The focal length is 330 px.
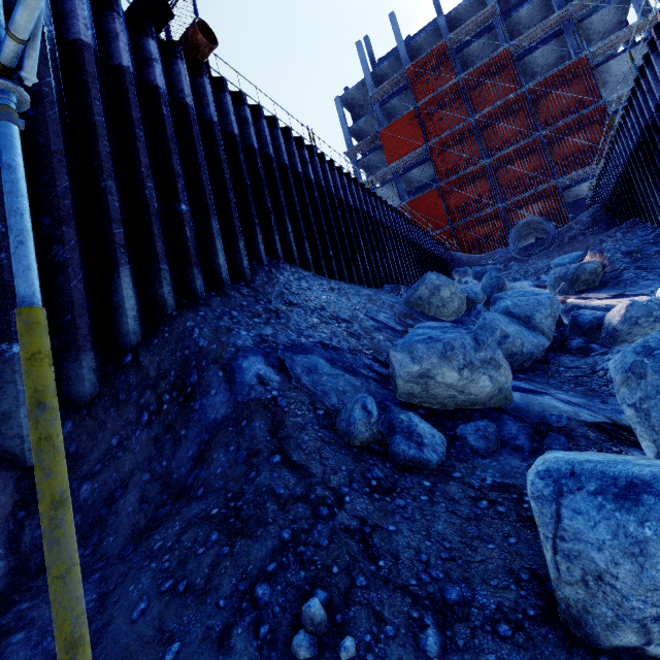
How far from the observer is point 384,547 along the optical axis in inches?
71.9

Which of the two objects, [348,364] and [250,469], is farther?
[348,364]

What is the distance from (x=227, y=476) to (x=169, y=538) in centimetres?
49

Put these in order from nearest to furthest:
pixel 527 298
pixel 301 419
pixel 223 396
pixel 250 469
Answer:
pixel 250 469 → pixel 301 419 → pixel 223 396 → pixel 527 298

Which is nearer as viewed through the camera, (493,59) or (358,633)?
(358,633)

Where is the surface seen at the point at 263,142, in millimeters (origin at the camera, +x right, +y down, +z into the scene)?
(-1449, -4077, 7188)

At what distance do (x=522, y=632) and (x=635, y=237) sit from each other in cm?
1424

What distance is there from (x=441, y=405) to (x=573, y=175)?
2959 centimetres

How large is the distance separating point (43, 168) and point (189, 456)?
347 cm

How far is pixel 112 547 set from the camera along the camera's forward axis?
2.26 meters

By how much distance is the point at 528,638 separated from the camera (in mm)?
1313

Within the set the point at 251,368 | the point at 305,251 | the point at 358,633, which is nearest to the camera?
the point at 358,633

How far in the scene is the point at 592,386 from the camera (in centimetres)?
407

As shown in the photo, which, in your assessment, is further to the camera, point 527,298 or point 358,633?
point 527,298

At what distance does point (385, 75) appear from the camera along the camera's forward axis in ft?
118

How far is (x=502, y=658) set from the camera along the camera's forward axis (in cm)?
127

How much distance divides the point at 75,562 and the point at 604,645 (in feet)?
6.43

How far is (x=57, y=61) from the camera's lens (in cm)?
404

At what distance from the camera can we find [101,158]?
404 cm

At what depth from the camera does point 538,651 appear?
1264mm

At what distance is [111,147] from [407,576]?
549 centimetres

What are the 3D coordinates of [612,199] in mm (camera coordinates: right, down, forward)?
(12927, -5979, 15125)

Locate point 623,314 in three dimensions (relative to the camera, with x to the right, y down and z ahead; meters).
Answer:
(4.64, -0.25, 5.21)
